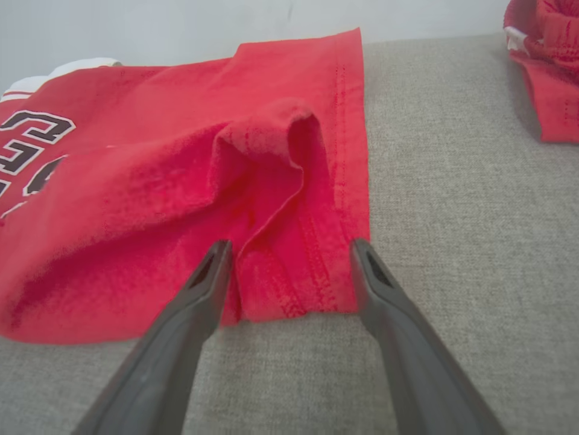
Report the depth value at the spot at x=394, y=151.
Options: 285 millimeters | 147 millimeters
147 millimeters
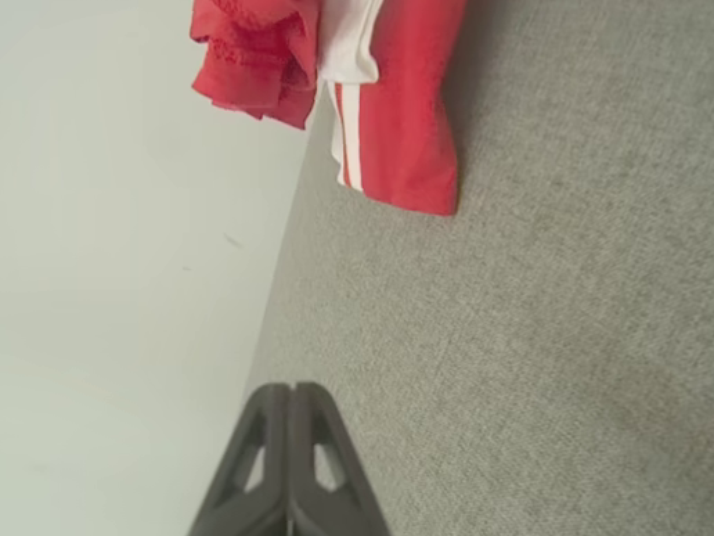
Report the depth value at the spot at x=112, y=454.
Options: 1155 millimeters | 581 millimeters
581 millimeters
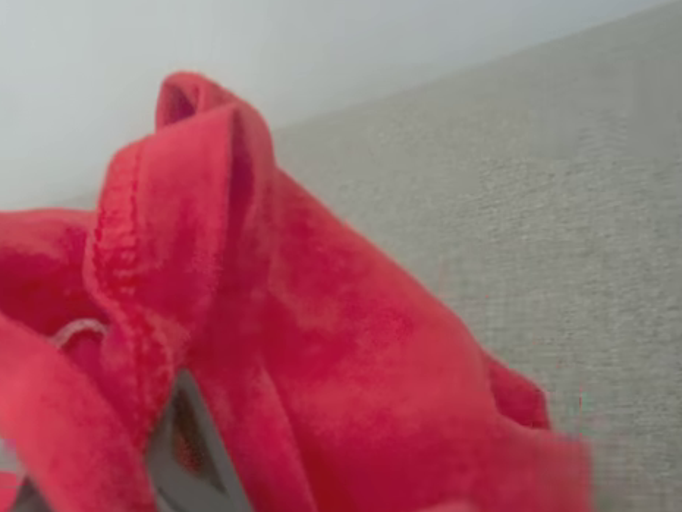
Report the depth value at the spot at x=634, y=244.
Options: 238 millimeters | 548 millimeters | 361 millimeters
238 millimeters
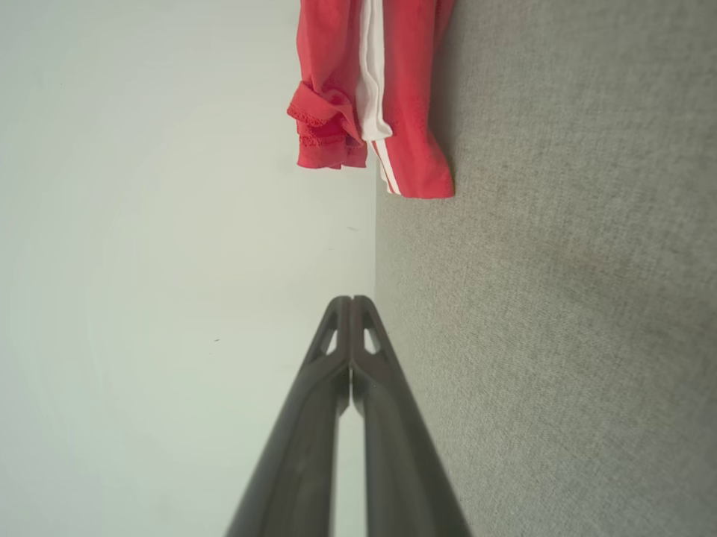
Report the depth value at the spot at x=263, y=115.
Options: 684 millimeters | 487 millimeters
487 millimeters
